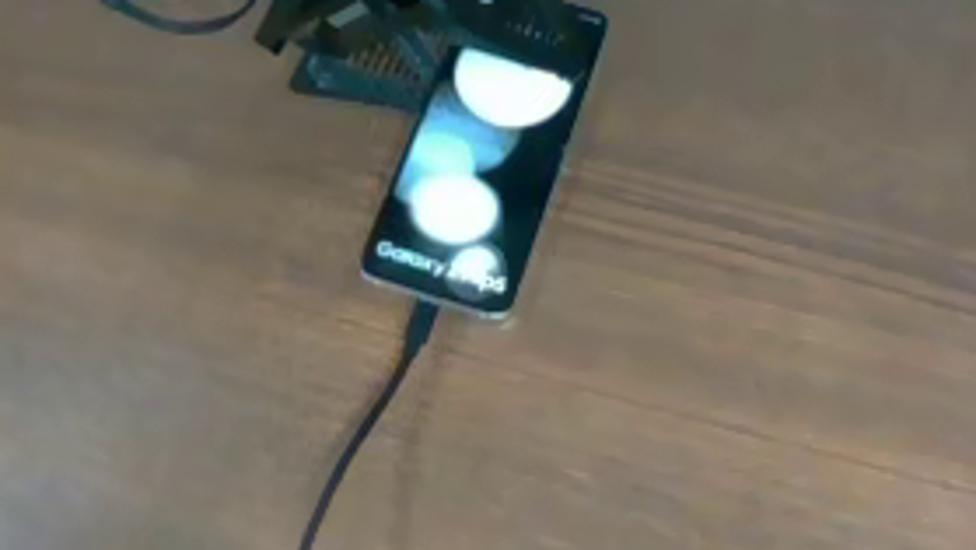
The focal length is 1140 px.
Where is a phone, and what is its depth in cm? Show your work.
Location: (488, 145)
Opposite edges: (419, 124), (558, 171)
Span in pixels = √((558 − 419)² + (171 − 124)²) = 147 px
Real span ≈ 7.2 cm
Distance from the camera = focal length × real span / span in pixels = 1140 × 7.2 / 147 = 55.8 cm
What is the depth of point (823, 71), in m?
0.523
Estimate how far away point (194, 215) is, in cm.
56.0
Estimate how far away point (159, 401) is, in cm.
51.5
